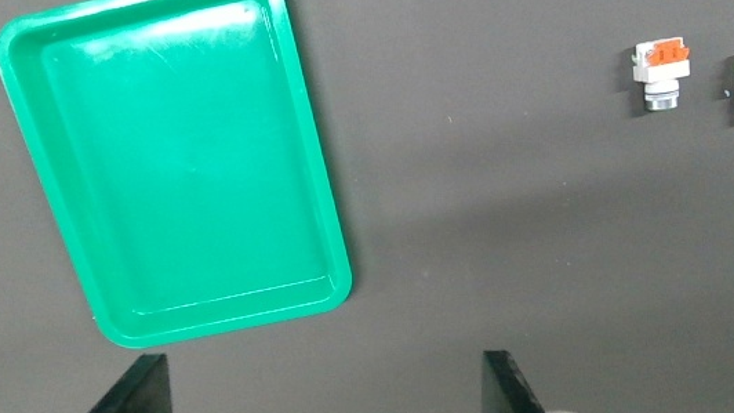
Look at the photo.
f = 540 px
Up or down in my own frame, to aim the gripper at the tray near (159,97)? Up
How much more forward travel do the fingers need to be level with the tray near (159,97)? 13.9 in
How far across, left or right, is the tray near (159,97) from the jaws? Left 7.2 in
